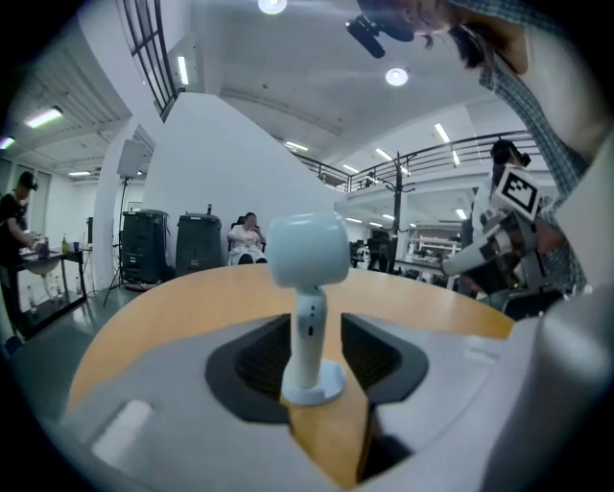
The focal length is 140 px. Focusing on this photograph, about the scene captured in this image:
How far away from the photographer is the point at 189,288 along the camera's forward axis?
31.4 centimetres

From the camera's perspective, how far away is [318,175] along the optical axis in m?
4.363

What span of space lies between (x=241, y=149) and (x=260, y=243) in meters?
1.661

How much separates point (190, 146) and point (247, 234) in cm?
178.6

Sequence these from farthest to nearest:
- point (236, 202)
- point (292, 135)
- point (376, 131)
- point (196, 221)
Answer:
point (292, 135) → point (376, 131) → point (236, 202) → point (196, 221)

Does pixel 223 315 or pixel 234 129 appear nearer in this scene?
pixel 223 315

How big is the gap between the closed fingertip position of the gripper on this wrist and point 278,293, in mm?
307

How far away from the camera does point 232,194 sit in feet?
6.937

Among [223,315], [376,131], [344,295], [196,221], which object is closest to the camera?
[223,315]

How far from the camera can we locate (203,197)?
1.890 m

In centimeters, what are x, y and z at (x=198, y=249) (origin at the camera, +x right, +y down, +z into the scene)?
(-134.8, 5.0, 147.4)

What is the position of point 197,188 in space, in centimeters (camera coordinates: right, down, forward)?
(-176.0, -87.2, 181.8)

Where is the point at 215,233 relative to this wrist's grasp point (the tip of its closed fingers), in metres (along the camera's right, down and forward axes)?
(-1.202, -0.193, 1.505)

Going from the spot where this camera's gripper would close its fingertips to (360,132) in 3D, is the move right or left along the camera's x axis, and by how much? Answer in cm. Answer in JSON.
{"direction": "right", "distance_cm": 168.5}

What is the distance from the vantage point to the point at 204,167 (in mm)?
1828

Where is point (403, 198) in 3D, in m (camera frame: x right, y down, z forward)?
(2.119, -1.073, 2.914)

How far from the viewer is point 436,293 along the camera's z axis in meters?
0.430

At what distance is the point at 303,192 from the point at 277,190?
0.531 m

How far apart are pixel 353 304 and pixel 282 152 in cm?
290.2

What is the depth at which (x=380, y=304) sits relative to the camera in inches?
14.35

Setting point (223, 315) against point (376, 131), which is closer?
point (223, 315)

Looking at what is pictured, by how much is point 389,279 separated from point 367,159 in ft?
22.350

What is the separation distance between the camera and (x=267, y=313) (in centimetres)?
28.0

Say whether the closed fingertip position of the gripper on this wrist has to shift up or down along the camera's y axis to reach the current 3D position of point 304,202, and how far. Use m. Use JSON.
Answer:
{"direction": "up", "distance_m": 0.905}

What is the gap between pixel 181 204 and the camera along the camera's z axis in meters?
1.723

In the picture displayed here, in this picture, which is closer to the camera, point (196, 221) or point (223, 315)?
point (223, 315)

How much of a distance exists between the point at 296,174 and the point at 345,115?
3502mm
